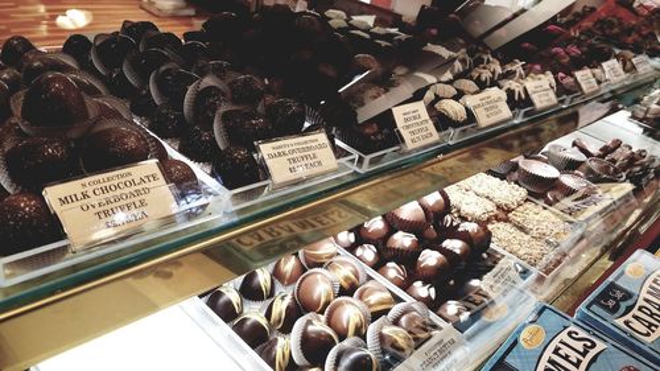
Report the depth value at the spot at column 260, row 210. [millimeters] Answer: Its depth is about 523 millimeters.
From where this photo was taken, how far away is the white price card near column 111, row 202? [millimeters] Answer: Roughly 447 millimeters from the viewpoint.
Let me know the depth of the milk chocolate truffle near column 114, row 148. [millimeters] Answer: Its depth is about 479 millimeters.
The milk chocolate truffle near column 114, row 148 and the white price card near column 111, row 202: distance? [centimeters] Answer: About 5 centimeters, straight-line.
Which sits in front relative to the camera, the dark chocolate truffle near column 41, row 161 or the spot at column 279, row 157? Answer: The dark chocolate truffle near column 41, row 161, I think.
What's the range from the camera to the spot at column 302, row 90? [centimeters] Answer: Looks like 68 centimeters.
